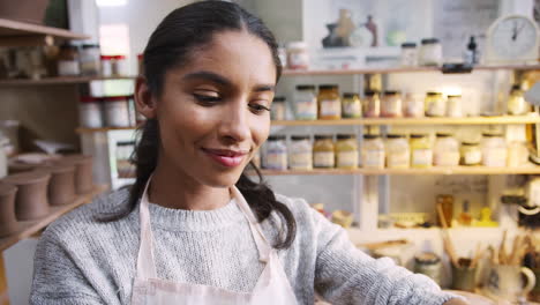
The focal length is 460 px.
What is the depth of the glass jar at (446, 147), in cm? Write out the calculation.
Opposite edges: (446, 133), (446, 166)
Physical span ≈ 15.2 cm
Span in pixels = 166 − 133 = 33 px
Distance from the camera = focal length × physical span / span in pixels = 460 × 15.2 / 33 = 211.9 cm
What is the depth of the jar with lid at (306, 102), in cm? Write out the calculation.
Opposite edges: (305, 84), (305, 120)
Physical span ≈ 16.1 cm
Span in pixels = 120 − 84 = 36 px
Distance from the camera = focal length × physical span / span in pixels = 460 × 16.1 / 36 = 205.7 cm
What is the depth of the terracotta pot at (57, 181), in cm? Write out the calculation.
Opposite edges: (58, 164), (58, 205)
Physical span ≈ 14.8 cm
Span in pixels = 205 − 164 = 41 px
Distance from the camera = focal length × physical span / span in pixels = 460 × 14.8 / 41 = 166.0 cm
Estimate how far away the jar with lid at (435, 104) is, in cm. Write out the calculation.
Opposite edges: (435, 91), (435, 117)
Physical span ≈ 11.3 cm
Span in pixels = 117 − 91 = 26 px
Distance from the camera = focal length × physical span / span in pixels = 460 × 11.3 / 26 = 199.9 cm
